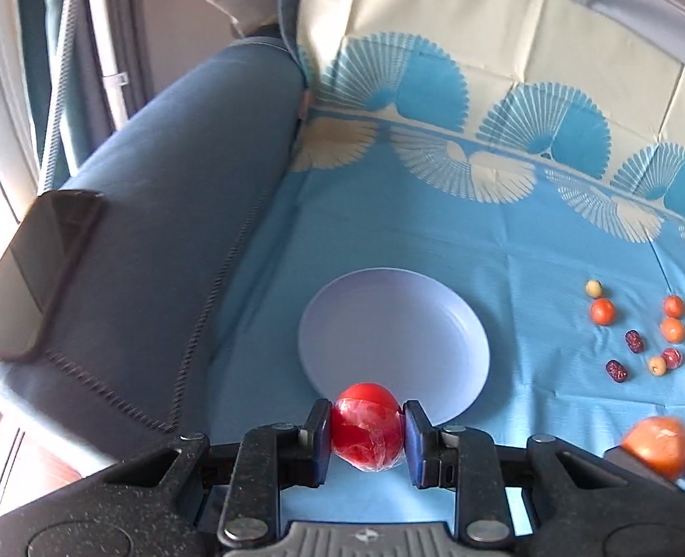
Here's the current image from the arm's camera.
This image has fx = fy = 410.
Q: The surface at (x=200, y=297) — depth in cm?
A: Approx. 37.9 centimeters
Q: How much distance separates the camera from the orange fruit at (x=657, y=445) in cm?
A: Approx. 13.6 centimeters
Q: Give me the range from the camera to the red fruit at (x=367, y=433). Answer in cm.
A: Approx. 12.6 centimeters
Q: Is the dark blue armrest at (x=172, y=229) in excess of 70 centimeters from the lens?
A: No
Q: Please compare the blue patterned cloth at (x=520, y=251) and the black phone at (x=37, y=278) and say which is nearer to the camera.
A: The black phone
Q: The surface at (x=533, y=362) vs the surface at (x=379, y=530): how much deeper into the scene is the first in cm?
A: Approx. 36.3 centimeters
